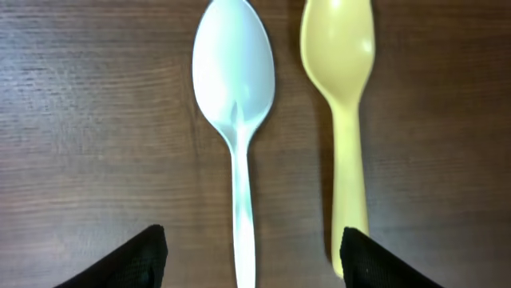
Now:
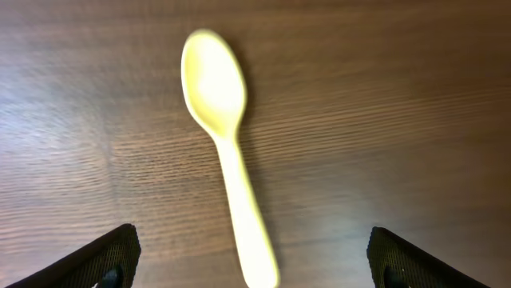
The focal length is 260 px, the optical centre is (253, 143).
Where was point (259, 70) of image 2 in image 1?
[388, 22]
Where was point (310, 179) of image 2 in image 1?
[420, 160]
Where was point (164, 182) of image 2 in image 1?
[256, 153]
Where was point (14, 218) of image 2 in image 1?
[78, 185]
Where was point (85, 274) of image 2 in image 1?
on the gripper
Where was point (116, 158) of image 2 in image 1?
[202, 122]
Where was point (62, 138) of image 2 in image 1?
[139, 93]
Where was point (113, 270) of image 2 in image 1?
on the gripper
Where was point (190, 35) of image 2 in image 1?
out of view
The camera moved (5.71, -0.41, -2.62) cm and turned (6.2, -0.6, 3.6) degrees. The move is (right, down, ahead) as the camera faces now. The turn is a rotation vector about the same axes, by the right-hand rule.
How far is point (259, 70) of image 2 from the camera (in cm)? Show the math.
In image 1: (388, 22)
Lens distortion: small
Without the rotation = (388, 22) rotated by (-6.2, 0.6, -3.6) degrees = (379, 46)
Parallax in x = 379 - 259 = 120 px
Pixels from centre = 379 - 253 = 126 px
Depth = (focal length · move right - pixels from centre · move ahead) / parallax = (260 · 5.71 - 126 · (-2.62)) / 120 = (1484.6 - (-330.12)) / 120 = 1814.72 / 120 = 15.1 cm
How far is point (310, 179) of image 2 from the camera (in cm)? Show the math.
In image 1: (420, 160)
Lens distortion: small
Without the rotation = (420, 160) rotated by (-6.2, 0.6, -3.6) degrees = (427, 178)
Parallax in x = 427 - 310 = 117 px
Pixels from centre = 427 - 253 = 174 px
Depth = (focal length · move right - pixels from centre · move ahead) / parallax = (260 · 5.71 - 174 · (-2.62)) / 117 = (1484.6 - (-455.88)) / 117 = 1940.48 / 117 = 16.6 cm
